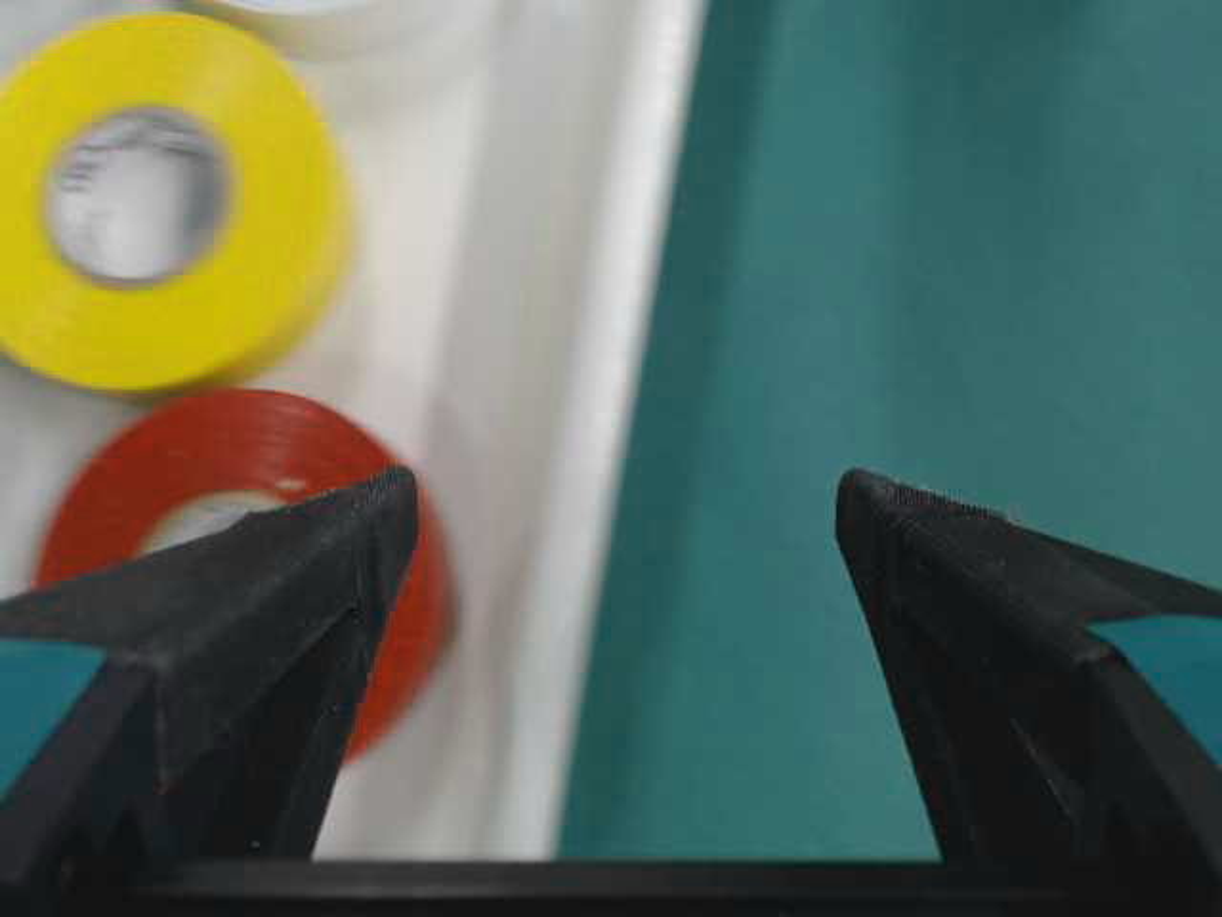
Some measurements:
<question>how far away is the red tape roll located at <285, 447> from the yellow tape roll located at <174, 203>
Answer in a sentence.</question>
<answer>As the crow flies, the yellow tape roll located at <174, 203> to the red tape roll located at <285, 447> is 2.1 inches.</answer>
